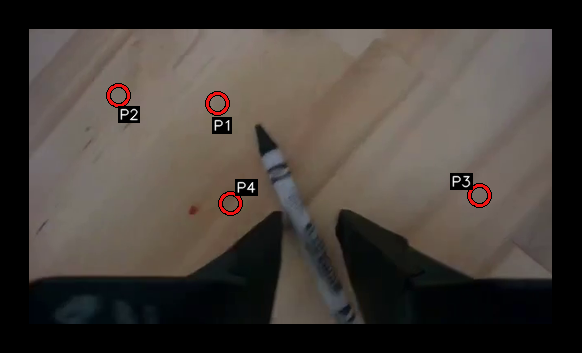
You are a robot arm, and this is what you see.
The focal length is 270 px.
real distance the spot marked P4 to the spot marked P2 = 6.3 centimeters
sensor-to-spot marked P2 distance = 10.5 centimeters
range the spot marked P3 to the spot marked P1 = 10.2 centimeters
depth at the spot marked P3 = 9.4 centimeters
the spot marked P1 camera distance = 10.2 centimeters
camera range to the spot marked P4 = 10.1 centimeters
